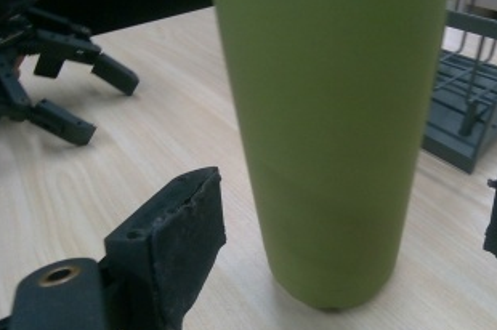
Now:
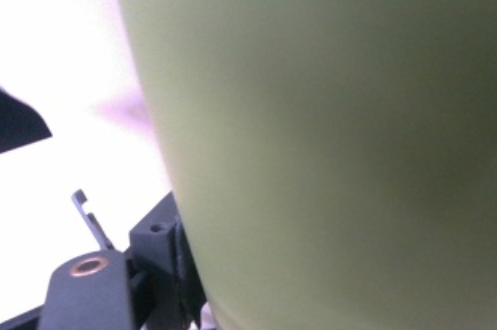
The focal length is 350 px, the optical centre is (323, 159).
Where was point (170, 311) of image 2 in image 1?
on the gripper
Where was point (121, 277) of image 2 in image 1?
on the gripper
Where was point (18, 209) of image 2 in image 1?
[185, 41]
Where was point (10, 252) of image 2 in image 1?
[194, 56]
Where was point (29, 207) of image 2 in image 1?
[192, 40]
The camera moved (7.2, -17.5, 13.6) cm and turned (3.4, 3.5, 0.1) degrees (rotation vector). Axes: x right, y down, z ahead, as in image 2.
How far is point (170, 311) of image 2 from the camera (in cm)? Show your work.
Same point in image 1: it moves with the camera, so can't triangulate
Estimated depth ≈ 7.3 cm
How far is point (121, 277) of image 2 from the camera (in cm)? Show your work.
Same point in image 1: it moves with the camera, so can't triangulate
Estimated depth ≈ 6.2 cm
